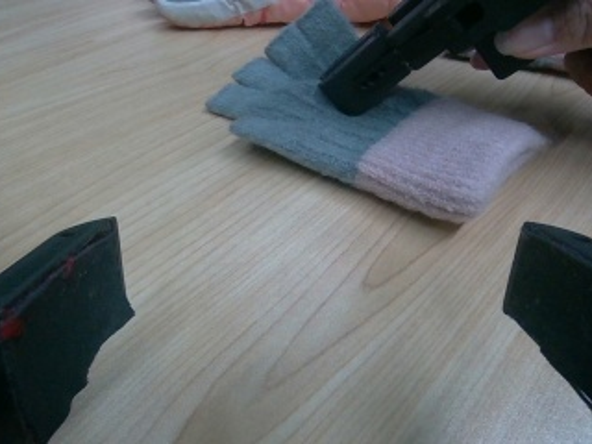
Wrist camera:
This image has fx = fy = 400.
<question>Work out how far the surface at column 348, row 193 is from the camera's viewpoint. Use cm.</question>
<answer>18.3 cm.</answer>
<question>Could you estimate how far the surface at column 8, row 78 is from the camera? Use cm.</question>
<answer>25.8 cm.</answer>
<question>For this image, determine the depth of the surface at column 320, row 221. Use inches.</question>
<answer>6.7 in.</answer>
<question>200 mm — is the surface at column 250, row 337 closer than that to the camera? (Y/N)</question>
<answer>Y.</answer>
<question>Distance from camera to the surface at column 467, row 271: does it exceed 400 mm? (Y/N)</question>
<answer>N.</answer>
